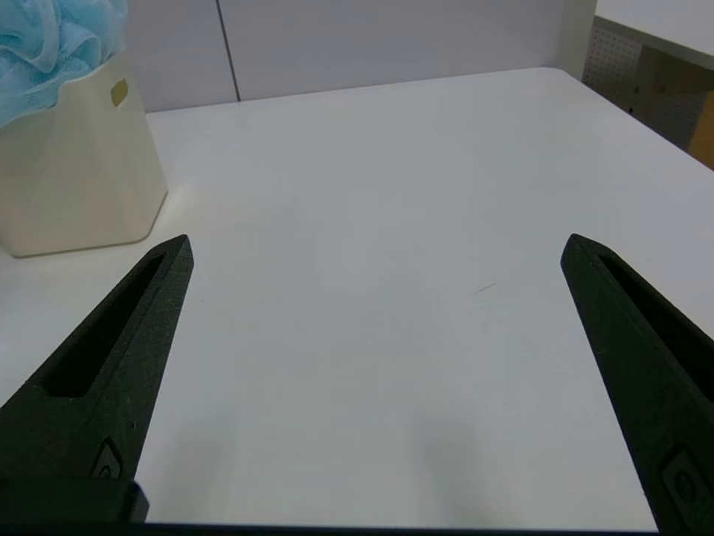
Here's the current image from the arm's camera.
nearer item, point column 602, row 389 vs point column 215, row 304 - Point column 602, row 389
point column 425, row 290 depth from viewpoint - 11.8 inches
estimated 3D distance, point column 215, row 304 to point column 445, row 496 - 7.0 inches
point column 425, row 290 ↔ point column 602, row 389 distance - 4.3 inches
camera range gap point column 361, row 150 over point column 706, row 217 - 5.1 inches
